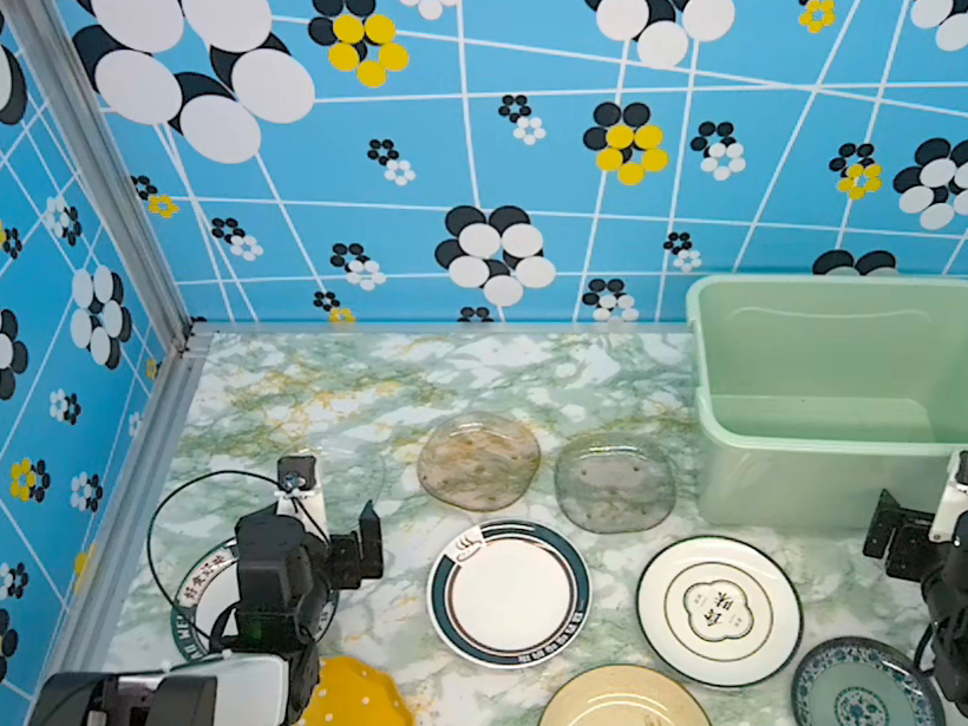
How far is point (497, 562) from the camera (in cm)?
99.3
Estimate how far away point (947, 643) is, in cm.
71.3
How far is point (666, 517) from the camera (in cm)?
101.6
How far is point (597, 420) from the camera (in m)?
1.131
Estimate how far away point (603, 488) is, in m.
1.056
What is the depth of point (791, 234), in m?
1.154
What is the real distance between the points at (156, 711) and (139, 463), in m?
0.738
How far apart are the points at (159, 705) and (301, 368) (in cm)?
74.6
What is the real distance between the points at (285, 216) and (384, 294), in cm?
17.0
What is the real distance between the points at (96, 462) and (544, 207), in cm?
65.6
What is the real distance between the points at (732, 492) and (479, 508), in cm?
29.4
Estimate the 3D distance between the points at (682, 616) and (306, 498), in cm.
42.5
